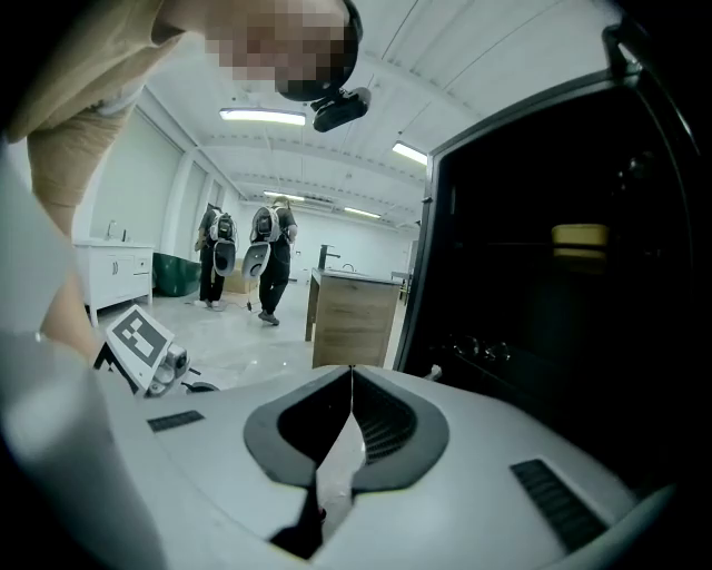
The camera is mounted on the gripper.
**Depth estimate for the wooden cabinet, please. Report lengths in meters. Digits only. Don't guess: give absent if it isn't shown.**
0.99

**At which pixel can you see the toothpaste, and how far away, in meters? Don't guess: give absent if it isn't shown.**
absent

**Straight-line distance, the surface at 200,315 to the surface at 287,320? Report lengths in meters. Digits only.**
1.24

